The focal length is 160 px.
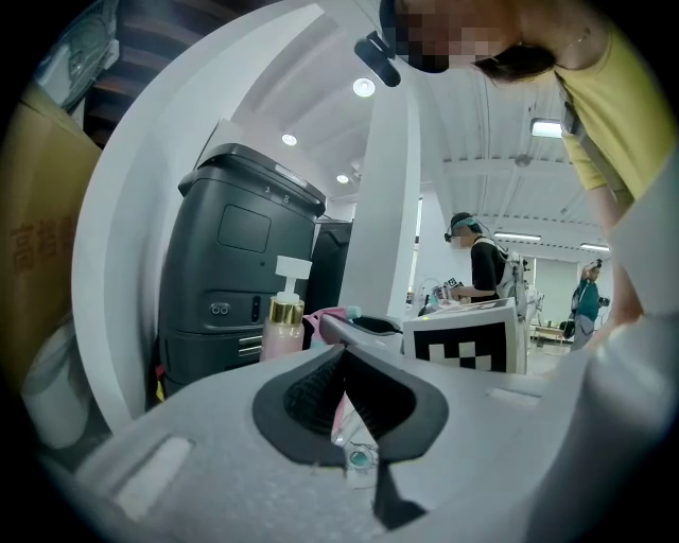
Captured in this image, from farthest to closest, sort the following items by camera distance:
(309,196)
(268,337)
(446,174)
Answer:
(446,174) > (309,196) > (268,337)

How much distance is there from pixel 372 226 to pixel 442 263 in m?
4.958

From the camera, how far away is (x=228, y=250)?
40.2 cm

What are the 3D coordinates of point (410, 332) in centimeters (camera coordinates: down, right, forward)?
(3.8, 4.1, 8.9)

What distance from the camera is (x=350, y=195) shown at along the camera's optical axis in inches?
246.63

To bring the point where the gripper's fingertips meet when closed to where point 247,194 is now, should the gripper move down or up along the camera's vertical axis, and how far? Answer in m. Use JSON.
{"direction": "up", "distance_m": 0.281}

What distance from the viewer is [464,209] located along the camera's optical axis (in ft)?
9.531

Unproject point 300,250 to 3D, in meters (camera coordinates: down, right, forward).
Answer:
(-0.075, -0.165, 0.627)

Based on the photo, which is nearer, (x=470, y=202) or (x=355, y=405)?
(x=355, y=405)

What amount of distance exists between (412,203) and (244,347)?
86.0 cm

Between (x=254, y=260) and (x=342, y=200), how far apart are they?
21.925 feet

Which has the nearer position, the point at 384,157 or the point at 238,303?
the point at 238,303

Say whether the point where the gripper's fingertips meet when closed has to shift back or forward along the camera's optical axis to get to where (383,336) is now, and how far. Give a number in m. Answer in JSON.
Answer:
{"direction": "forward", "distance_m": 0.031}

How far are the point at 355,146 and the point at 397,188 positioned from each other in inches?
200.62

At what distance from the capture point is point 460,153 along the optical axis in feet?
5.110

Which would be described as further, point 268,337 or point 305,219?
point 305,219

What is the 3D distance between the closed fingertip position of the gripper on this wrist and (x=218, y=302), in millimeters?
462

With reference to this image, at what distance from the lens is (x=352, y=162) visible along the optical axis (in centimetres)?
505.4

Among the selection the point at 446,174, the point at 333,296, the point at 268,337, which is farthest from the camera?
the point at 446,174

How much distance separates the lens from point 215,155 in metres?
0.318

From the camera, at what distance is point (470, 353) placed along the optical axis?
6.6 centimetres

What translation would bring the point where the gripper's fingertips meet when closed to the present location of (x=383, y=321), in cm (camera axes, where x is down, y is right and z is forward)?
(0.9, 4.1, 7.3)

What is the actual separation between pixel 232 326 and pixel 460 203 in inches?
154.88

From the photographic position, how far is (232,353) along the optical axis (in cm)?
42.7

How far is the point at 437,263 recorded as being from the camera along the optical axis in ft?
15.284

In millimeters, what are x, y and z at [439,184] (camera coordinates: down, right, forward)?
(-1318, 1497, 2069)

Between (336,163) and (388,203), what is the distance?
585.4 centimetres
